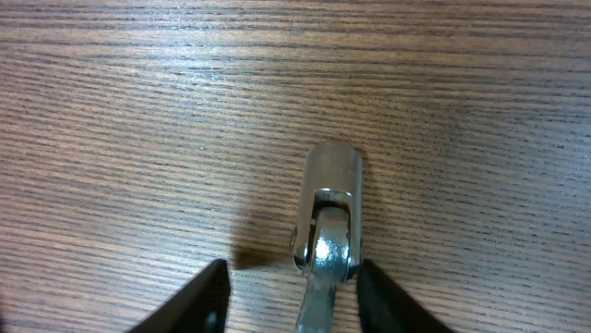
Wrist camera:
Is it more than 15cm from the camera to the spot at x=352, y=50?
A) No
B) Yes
A) No

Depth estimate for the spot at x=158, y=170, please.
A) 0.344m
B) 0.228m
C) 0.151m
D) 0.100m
D) 0.100m

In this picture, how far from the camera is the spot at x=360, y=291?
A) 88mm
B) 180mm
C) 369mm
A) 88mm

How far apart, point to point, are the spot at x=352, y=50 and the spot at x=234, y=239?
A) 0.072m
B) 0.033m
A) 0.072m

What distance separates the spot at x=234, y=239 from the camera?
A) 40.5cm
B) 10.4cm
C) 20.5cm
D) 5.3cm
B) 10.4cm

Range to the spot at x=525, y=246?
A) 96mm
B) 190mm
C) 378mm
A) 96mm

